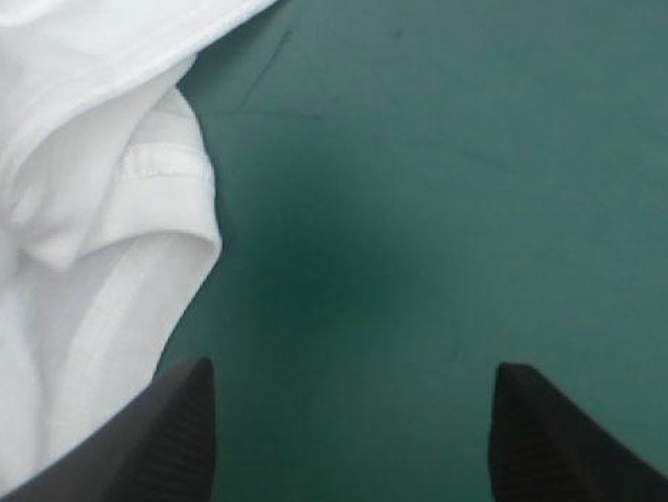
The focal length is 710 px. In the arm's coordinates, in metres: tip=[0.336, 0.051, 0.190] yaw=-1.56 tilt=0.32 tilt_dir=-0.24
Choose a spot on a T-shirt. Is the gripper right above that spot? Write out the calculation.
T-shirt: pixel (55, 238)
Spot straight below the gripper: (322, 304)
Offset right in the image ≈ -0.083 m
Offset up in the image ≈ 0.022 m
Image right, in the arm's axes = (cos(yaw), sin(yaw)) = (cos(-1.56), sin(-1.56)) = (0.011, -1.000)
Image up, in the arm's axes = (-sin(yaw), cos(yaw)) = (1.000, 0.011)
Move = offset right × image right + offset up × image up = -0.083 × (0.011, -1.000) + 0.022 × (1.000, 0.011) = (0.021, 0.083) m
Goal = tip + move = (0.336, 0.051) + (0.021, 0.083) = (0.357, 0.134) m
Distance to move = √(0.021² + 0.083²) = 0.086 m
Lined up (within 0.02 m)? 0.086 ≥ 0.02, so no
